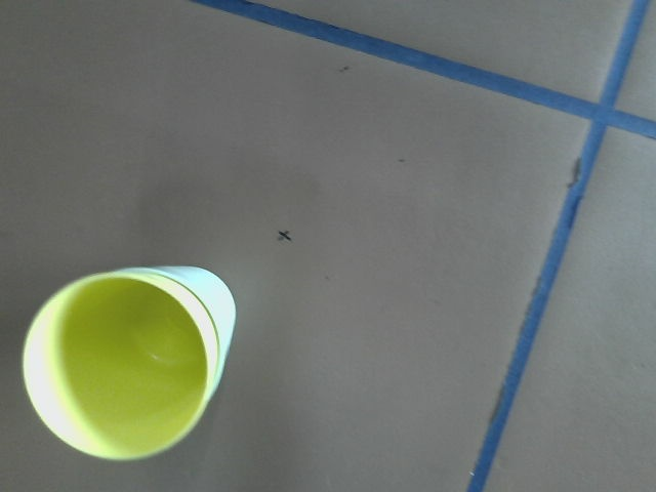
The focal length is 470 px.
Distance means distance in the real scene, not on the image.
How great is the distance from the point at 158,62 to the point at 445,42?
17.1 cm

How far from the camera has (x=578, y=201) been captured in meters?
0.29

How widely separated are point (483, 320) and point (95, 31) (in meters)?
0.29

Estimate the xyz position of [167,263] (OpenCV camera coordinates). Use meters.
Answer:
(-0.099, 0.012, 0.290)

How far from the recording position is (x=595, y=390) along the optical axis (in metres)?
0.30

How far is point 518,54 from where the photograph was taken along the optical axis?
0.28 meters

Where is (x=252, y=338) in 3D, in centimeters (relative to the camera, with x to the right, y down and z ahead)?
(-4.8, 5.9, 29.5)

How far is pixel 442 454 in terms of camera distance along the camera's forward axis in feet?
0.99

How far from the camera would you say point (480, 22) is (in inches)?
11.09

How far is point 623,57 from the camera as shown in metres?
0.28

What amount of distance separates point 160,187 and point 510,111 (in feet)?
0.71

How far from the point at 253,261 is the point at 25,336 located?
0.15 metres

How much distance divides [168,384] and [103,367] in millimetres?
36

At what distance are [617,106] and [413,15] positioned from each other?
0.14 meters

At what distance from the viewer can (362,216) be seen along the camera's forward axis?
29.0 cm

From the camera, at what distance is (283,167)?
28.7 cm

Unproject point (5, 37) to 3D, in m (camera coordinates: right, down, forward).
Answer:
(-0.191, -0.122, 0.278)

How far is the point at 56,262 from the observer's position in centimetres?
28.9
